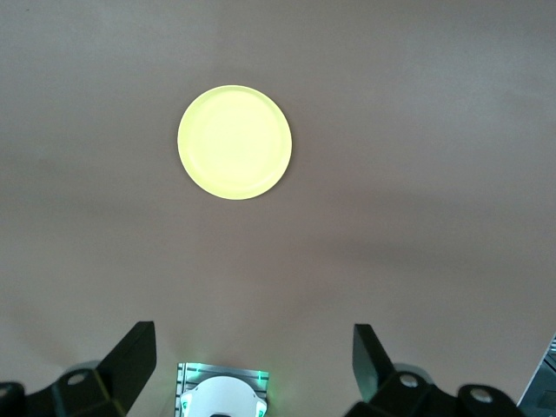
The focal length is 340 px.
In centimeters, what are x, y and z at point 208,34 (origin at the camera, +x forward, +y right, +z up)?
(51.2, -10.9, 26.9)

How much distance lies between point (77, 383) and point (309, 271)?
557mm

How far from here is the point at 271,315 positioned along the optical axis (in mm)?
674

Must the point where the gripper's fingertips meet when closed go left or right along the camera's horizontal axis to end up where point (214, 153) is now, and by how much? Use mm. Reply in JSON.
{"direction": "left", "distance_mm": 100}

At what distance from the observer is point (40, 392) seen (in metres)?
0.105

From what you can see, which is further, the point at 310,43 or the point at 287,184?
the point at 287,184

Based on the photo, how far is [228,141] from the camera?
0.561 m

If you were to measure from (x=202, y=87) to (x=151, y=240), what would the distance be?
288 millimetres

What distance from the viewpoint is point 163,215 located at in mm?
603

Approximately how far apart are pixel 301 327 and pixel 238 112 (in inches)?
17.09

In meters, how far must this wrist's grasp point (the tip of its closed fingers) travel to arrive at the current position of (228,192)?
0.435

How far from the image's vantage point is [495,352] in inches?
27.96

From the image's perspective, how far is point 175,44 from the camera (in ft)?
1.692

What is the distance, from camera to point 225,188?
0.582 metres

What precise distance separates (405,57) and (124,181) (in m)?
0.508

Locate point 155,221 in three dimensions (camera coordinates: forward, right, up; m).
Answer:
(0.607, -0.226, -0.020)

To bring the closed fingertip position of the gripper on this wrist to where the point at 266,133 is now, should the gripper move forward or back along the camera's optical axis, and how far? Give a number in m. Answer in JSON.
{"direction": "forward", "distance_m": 0.394}

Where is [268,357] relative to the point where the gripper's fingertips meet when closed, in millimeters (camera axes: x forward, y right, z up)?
(542, -15, -252)

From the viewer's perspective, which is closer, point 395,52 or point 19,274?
point 395,52

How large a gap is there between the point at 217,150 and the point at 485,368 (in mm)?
726

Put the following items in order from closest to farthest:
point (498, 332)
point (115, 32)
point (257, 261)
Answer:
point (115, 32) < point (257, 261) < point (498, 332)

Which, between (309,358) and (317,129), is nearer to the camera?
(317,129)

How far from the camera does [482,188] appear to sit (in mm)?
595

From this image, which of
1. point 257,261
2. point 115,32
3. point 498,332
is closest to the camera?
point 115,32

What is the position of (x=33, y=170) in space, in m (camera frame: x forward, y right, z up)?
(0.574, -0.425, 0.068)

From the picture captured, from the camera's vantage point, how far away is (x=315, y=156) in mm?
574

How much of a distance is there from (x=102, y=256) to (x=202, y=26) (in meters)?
0.443
